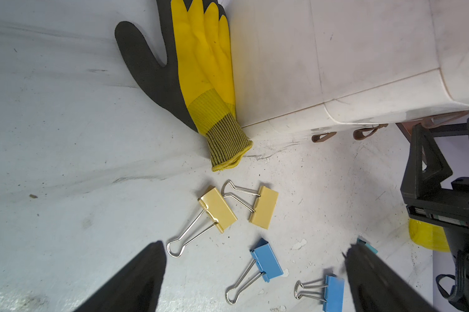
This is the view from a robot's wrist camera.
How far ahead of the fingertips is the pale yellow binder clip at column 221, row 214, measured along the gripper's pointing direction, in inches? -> 5.1 in
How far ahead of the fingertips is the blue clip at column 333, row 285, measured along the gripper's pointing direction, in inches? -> 5.9 in
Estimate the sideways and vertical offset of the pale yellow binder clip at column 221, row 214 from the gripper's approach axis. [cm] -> Left 4.7 cm / down 11.1 cm
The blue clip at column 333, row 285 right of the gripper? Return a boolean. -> True
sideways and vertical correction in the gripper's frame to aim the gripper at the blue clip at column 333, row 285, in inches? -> Right 5.0 in / down 11.4 in
